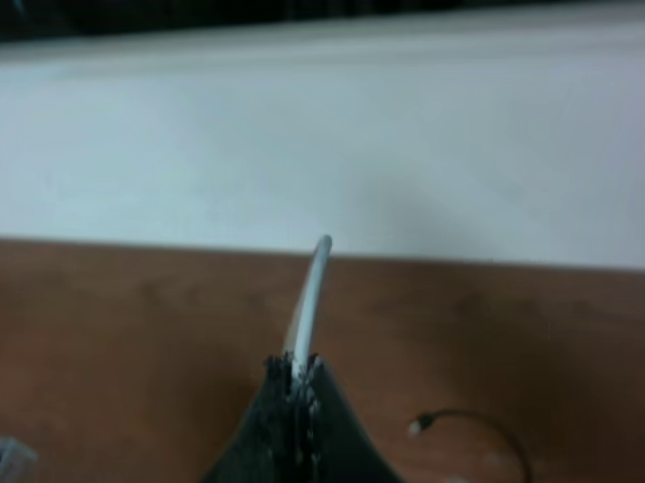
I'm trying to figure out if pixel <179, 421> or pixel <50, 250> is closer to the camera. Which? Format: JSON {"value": "pixel <179, 421>"}
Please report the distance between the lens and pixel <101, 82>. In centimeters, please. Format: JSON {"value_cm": 56.8}
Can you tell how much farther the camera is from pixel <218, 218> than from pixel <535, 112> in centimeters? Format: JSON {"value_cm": 20.9}
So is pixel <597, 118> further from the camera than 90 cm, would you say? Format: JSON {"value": false}
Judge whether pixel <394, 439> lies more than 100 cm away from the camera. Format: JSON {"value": false}
